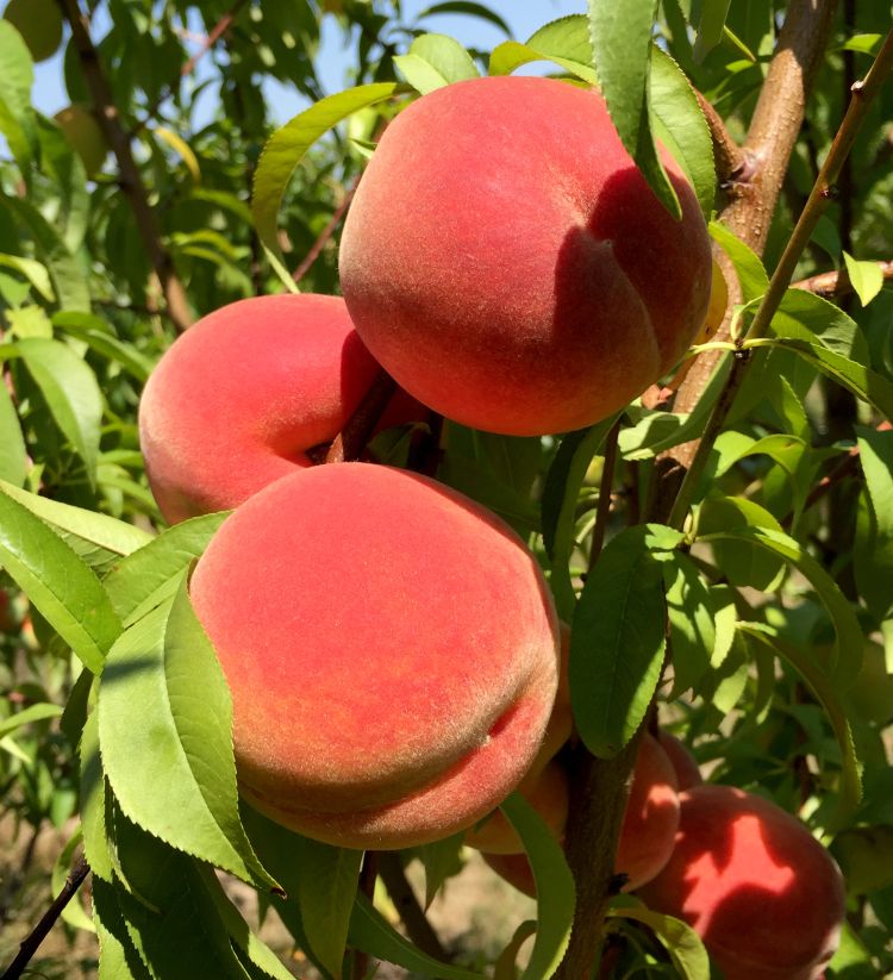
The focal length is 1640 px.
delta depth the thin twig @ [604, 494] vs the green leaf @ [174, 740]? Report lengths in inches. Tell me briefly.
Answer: By about 4.1 inches.
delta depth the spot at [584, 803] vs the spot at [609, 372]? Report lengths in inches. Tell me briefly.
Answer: By about 3.2 inches.
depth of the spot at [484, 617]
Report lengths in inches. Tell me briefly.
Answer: Somewhere near 13.1 inches.
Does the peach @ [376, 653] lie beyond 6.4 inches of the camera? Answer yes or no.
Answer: yes
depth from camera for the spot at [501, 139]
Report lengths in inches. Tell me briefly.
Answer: Estimated at 13.4 inches.
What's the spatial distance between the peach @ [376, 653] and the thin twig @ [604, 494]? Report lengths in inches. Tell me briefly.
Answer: Around 4.5 inches.
